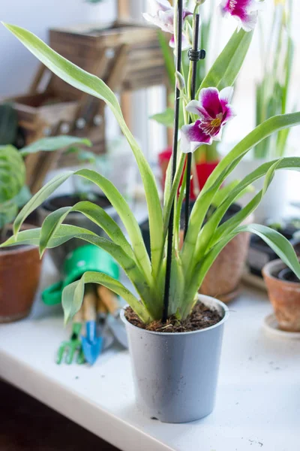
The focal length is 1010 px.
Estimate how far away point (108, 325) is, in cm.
140.9
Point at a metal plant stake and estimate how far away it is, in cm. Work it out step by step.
Pixel: (193, 59)
Endpoints: (184, 237), (198, 14)
Span in pixels = sqrt((198 - 184)^2 + (237 - 14)^2) = 223 px
True span: about 23.8 cm
Depth = focal length * true span / span in pixels = 1010 * 23.8 / 223 = 107.8 cm
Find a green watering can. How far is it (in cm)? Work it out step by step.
Pixel: (79, 269)
Endpoints: (42, 295), (107, 253)
Span in pixels = sqrt((107 - 42)^2 + (295 - 253)^2) = 77 px
True span: about 11.2 cm
Depth = focal length * true span / span in pixels = 1010 * 11.2 / 77 = 146.9 cm
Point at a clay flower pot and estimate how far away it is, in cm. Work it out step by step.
Pixel: (227, 270)
Endpoints: (214, 297), (246, 232)
Span in pixels = sqrt((246 - 214)^2 + (297 - 232)^2) = 72 px
True span: about 10.3 cm
Depth = focal length * true span / span in pixels = 1010 * 10.3 / 72 = 144.5 cm
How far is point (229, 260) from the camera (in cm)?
143.8
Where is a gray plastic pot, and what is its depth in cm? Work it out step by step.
Pixel: (176, 368)
Endpoints: (155, 418), (208, 296)
Span in pixels = sqrt((208 - 155)^2 + (418 - 296)^2) = 133 px
True span: about 15.3 cm
Depth = focal length * true span / span in pixels = 1010 * 15.3 / 133 = 116.2 cm
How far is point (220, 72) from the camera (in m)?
1.140
